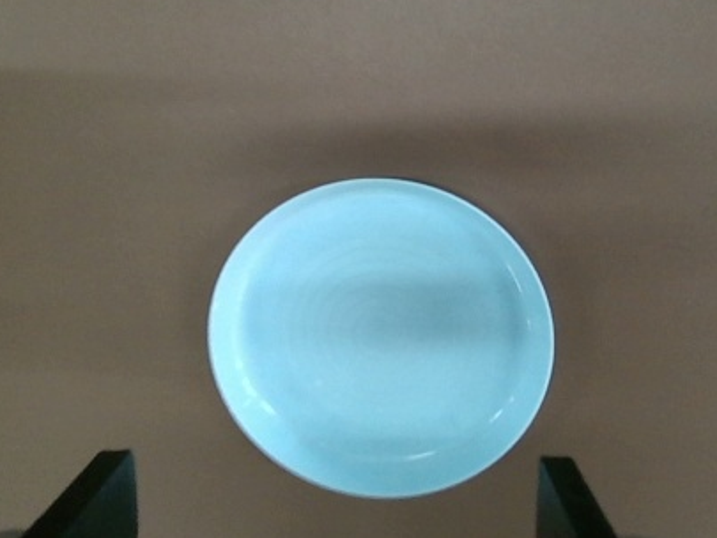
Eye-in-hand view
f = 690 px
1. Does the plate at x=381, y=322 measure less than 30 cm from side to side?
yes
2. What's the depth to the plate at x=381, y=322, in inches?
15.0
